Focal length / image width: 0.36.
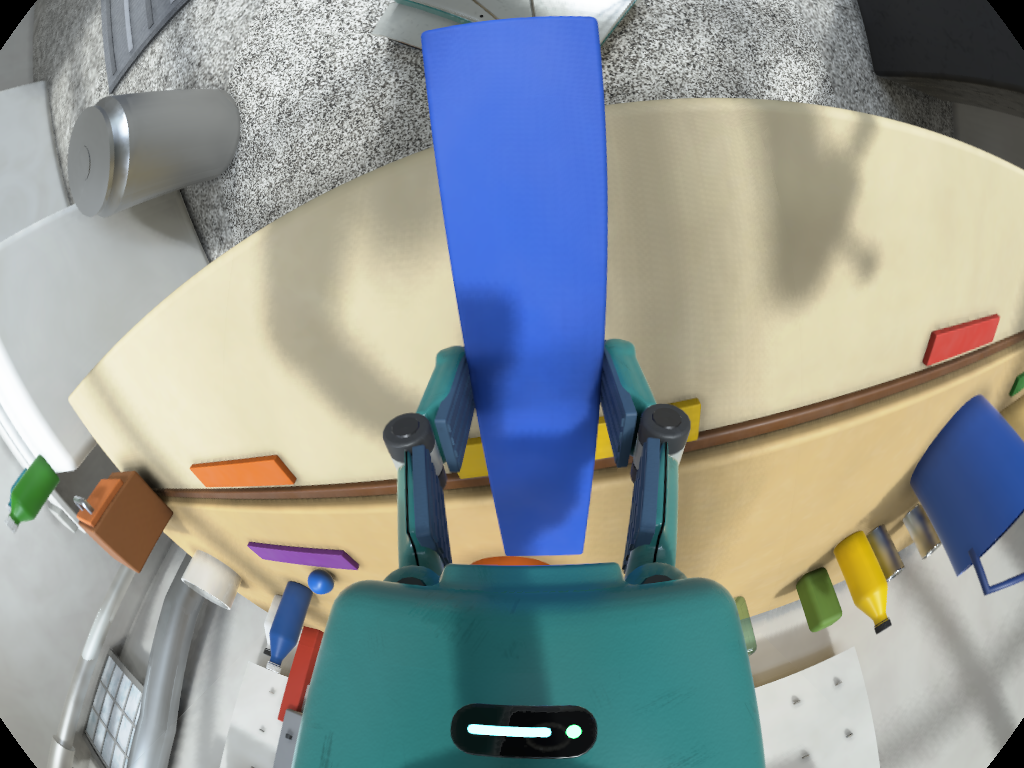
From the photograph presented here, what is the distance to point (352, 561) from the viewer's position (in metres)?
0.510

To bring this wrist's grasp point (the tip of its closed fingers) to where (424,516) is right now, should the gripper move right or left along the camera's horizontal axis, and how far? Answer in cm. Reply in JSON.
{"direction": "left", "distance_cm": 2.9}

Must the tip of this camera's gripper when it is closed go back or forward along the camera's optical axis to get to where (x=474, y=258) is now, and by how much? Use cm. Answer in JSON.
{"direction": "back", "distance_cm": 2.7}

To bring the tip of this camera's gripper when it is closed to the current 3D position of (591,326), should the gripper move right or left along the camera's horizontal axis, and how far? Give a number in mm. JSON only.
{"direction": "right", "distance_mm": 18}

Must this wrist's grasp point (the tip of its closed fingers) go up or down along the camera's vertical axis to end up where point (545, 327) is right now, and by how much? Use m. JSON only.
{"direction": "up", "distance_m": 0.020}

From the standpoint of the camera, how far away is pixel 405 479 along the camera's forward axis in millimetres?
90

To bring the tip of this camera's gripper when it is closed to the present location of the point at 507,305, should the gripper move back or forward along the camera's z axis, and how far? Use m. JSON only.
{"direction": "back", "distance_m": 0.017}

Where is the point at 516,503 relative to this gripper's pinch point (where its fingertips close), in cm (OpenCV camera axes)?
(-0.7, 6.0, 4.6)

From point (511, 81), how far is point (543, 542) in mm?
219

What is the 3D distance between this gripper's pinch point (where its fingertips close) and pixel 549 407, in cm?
1.2

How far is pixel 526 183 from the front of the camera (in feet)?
0.312

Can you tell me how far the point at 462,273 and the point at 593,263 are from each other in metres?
0.041

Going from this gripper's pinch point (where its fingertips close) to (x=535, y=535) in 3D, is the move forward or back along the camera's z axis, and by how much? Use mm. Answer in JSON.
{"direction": "forward", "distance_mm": 64}

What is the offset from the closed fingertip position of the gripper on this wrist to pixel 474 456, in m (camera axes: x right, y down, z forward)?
(-0.048, 0.073, 0.236)

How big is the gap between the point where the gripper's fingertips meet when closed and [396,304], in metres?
0.197

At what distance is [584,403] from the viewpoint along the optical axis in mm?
141

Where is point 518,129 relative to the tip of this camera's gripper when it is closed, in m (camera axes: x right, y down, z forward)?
(-0.007, -0.072, -0.051)

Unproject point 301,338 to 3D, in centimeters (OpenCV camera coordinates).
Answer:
(-20.1, -4.4, 31.1)

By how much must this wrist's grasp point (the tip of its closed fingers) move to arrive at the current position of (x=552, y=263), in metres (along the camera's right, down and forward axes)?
(0.003, -0.039, -0.027)

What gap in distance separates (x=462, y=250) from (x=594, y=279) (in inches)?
1.67
